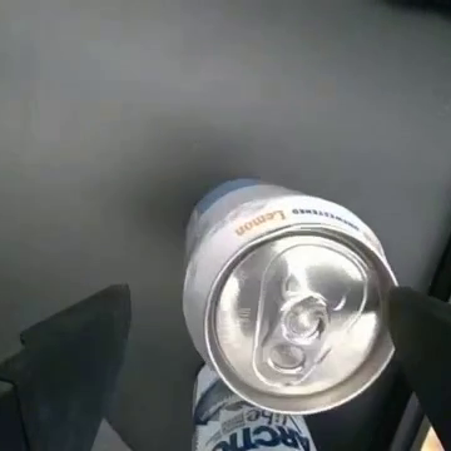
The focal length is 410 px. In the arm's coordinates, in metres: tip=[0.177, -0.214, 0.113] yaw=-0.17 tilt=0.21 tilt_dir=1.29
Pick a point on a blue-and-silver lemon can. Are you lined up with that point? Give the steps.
Blue-and-silver lemon can: at (290, 307)
Going straight down, the gripper lands at: (260, 292)
Error right in the image ≈ 0.008 m
Error up in the image ≈ -0.004 m
Image right, in the arm's axes = (cos(yaw), sin(yaw)) = (cos(-0.17), sin(-0.17)) = (0.986, -0.169)
Image up, in the arm's axes = (-sin(yaw), cos(yaw)) = (0.169, 0.986)
Move = error right · image right + error up · image up = 0.008 · (0.986, -0.169) + (-0.004) · (0.169, 0.986) = (0.007, -0.005) m
Target = tip + move = (0.177, -0.214) + (0.007, -0.005) = (0.184, -0.219) m
Length of the move = √(0.007² + (-0.005)²) = 0.009 m
Lined up (within 0.02 m)? 0.009 < 0.02, so yes
